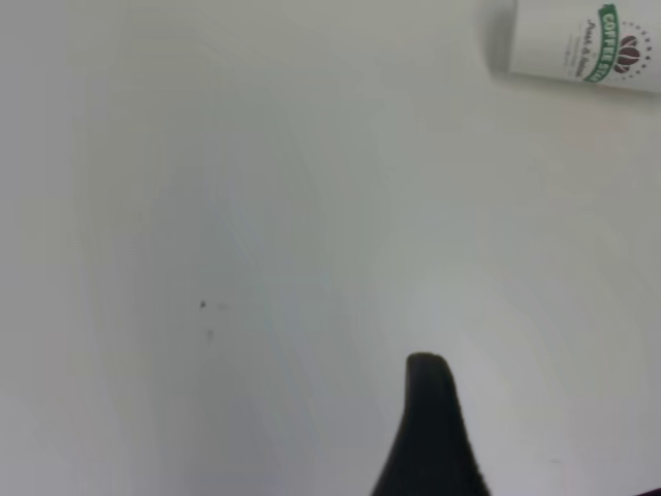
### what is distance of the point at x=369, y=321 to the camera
46.3 cm

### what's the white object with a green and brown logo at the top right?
a coffee cup

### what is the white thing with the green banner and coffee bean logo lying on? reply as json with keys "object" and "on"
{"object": "white cup", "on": "pale, plain surface"}

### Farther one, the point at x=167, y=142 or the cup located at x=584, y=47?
The point at x=167, y=142

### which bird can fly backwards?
hummingbirds can fly backwards.

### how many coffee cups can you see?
just one

